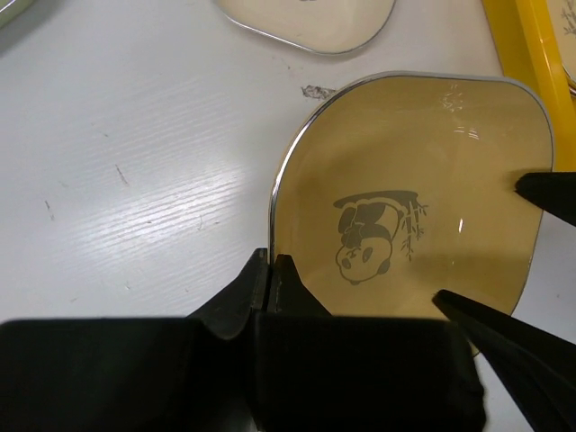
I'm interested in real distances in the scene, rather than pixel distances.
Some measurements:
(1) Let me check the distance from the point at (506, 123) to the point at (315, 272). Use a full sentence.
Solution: Measured in 3D, the distance from the point at (506, 123) to the point at (315, 272) is 0.114 m.
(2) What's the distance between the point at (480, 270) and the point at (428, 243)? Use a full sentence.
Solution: The direct distance between the point at (480, 270) and the point at (428, 243) works out to 0.031 m.
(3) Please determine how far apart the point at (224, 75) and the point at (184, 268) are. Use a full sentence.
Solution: The point at (224, 75) and the point at (184, 268) are 0.161 m apart.
